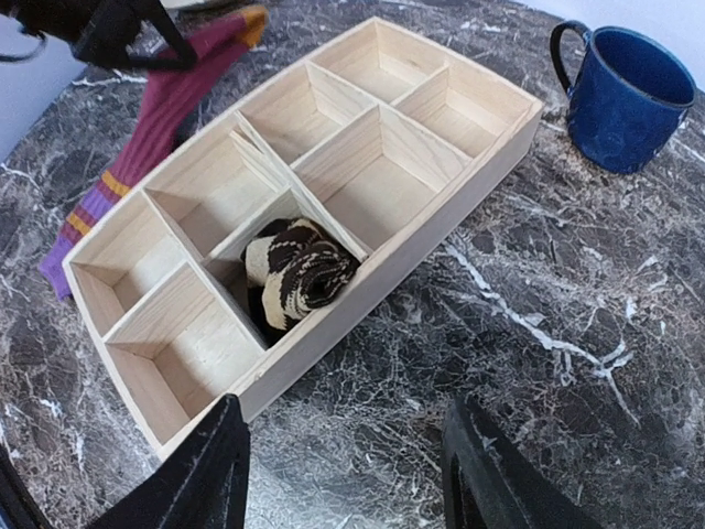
Find the difference in distance from the camera, the point at (554, 97) versus the point at (543, 285). Answer: 5.9 centimetres
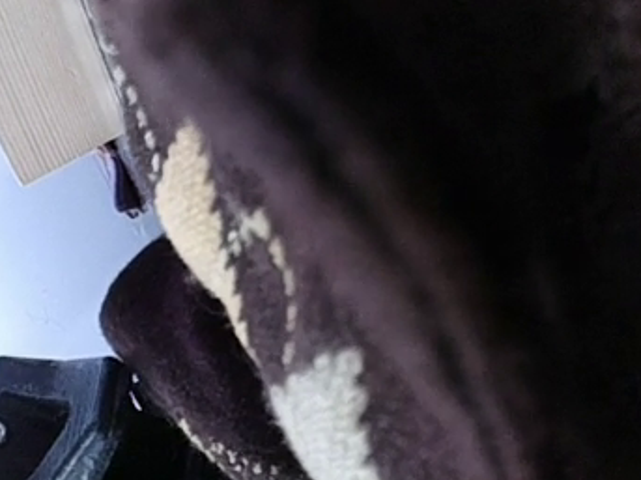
Find the difference in distance from the camera, the point at (174, 346) versus the point at (370, 200). Answer: 3.7 centimetres
